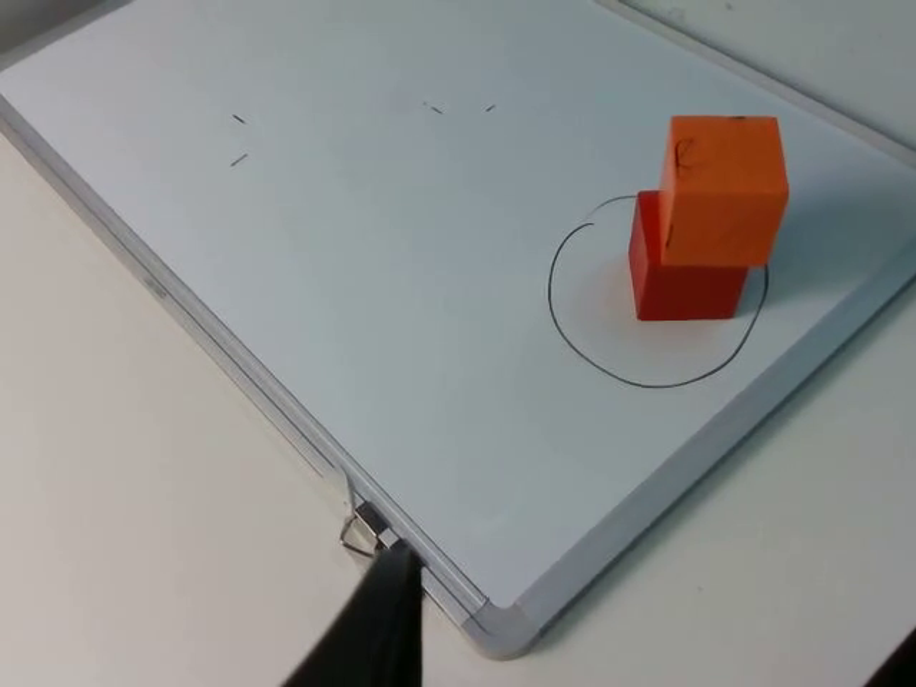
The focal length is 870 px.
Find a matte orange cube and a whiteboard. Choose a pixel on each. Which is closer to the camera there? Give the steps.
Matte orange cube: at (723, 199), depth: about 39.8 cm
Whiteboard: at (354, 179), depth: about 56.6 cm
Comparison: 39.8 < 56.6
Closer: matte orange cube
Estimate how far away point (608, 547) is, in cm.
40.8
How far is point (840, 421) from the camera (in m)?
0.441
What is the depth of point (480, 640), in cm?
38.9
